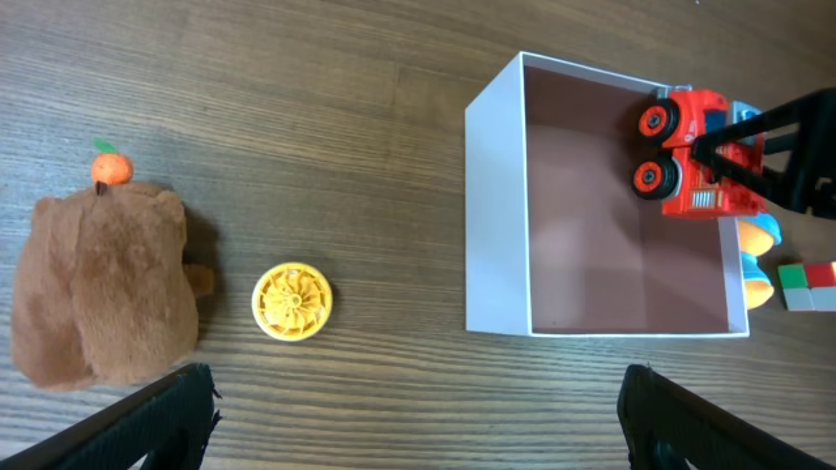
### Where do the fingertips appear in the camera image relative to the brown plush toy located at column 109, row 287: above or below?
In the camera image, the fingertips are below the brown plush toy located at column 109, row 287.

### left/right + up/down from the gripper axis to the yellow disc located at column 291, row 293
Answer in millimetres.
It's 82 millimetres left and 82 millimetres down in the gripper's frame.

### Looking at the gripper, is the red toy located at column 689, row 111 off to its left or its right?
Right.

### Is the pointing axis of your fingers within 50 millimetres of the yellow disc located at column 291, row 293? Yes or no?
no

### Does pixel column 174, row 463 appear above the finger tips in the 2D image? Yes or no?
No.

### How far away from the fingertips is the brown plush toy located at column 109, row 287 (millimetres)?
It's 178 millimetres.

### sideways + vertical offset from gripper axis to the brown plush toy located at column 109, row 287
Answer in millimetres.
You'd move 145 millimetres left and 37 millimetres down.

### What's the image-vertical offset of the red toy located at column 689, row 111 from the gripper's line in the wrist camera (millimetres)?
Looks like 18 millimetres up.

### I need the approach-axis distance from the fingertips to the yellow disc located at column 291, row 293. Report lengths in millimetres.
I'd say 160 millimetres.

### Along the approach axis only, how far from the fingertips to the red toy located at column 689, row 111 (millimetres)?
249 millimetres more.

